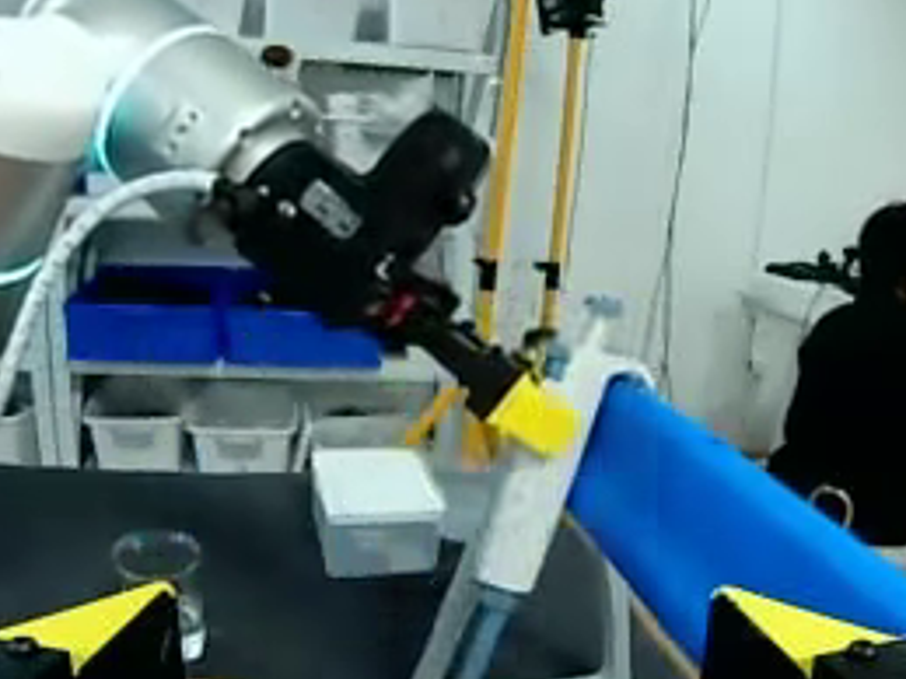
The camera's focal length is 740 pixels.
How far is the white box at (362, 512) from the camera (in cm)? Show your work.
Real span ~ 10.7 cm
Edges: (316, 512), (442, 512)
Apparent span = 442 - 316 = 126 px
Depth = focal length * real span / apparent span = 740 * 10.7 / 126 = 62.8 cm
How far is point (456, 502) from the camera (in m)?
0.714
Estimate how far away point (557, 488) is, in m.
0.337
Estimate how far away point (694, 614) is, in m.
0.235
